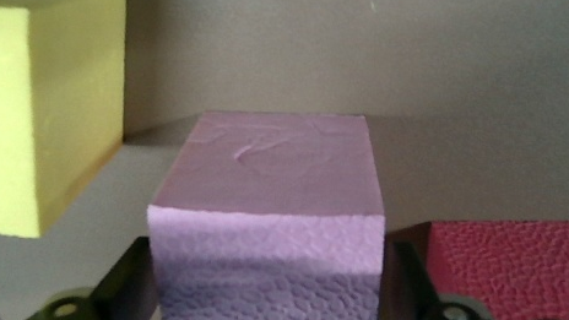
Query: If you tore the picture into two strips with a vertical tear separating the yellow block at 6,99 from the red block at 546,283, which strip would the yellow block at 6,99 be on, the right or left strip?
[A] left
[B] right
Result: A
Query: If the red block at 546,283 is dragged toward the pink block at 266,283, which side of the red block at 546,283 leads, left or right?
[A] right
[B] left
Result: B
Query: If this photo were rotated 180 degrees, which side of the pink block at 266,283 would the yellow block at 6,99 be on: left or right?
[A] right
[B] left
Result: A
